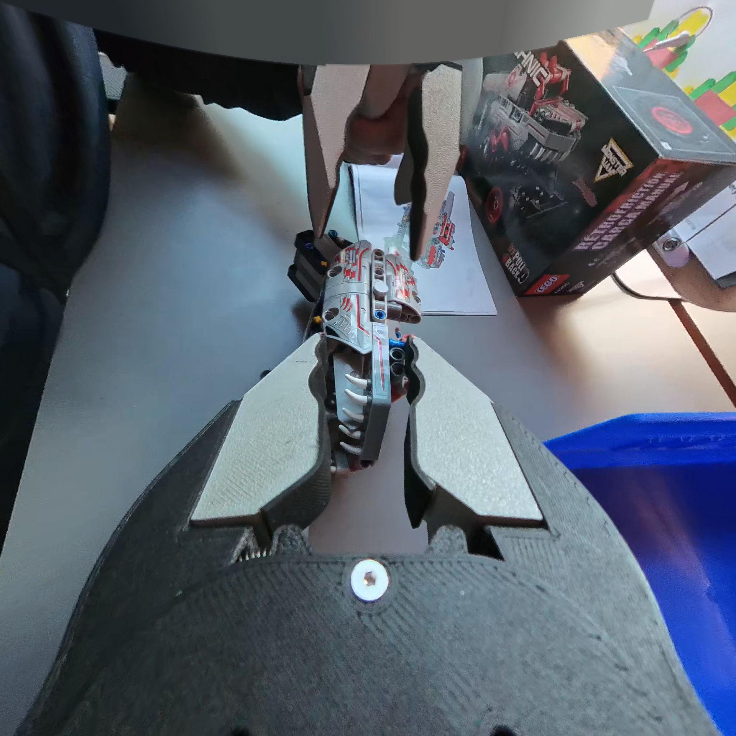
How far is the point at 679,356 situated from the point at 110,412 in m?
0.506

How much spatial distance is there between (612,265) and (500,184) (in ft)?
0.434

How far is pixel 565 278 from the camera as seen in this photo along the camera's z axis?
29.2cm

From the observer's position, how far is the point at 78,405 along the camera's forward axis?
195 millimetres

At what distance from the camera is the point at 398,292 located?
0.167 m

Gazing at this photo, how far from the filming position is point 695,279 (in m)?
0.269

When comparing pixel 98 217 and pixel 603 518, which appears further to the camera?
pixel 98 217

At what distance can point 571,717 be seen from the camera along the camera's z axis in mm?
38

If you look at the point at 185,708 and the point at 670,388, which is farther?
the point at 670,388

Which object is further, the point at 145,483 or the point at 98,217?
the point at 98,217

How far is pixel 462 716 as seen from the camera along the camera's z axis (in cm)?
3.8

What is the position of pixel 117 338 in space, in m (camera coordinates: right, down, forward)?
(-0.175, -0.021, 0.216)

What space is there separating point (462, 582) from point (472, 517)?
0.051ft

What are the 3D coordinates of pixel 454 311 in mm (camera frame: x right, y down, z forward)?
(81, -53, 288)

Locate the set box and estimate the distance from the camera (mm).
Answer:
(597, 167), 222 mm

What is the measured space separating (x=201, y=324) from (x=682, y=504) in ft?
1.328

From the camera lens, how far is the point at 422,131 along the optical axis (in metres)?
0.170

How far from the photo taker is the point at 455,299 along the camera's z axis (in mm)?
294
